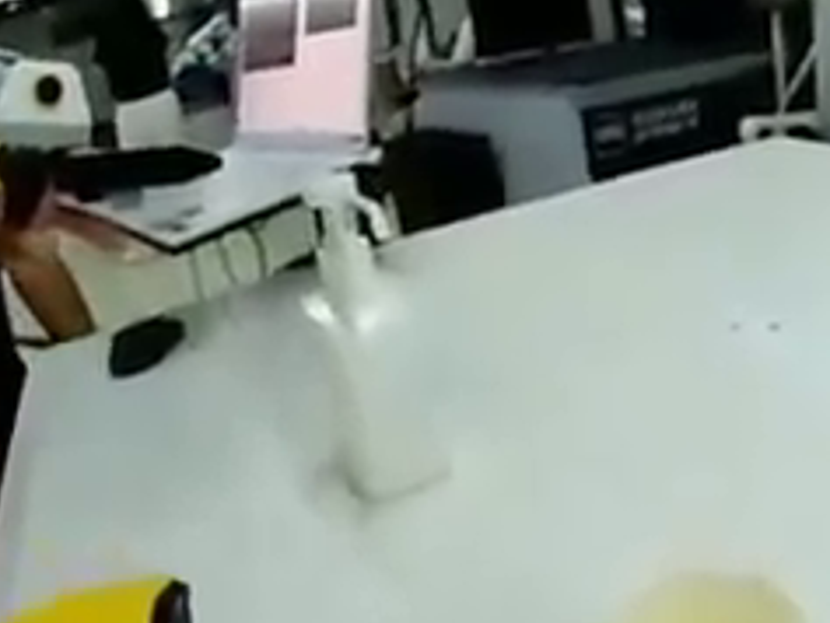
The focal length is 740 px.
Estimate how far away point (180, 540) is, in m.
0.412
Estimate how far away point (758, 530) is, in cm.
35.2
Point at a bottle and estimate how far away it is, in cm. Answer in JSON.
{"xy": [390, 456], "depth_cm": 42.7}
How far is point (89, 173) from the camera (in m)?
0.449
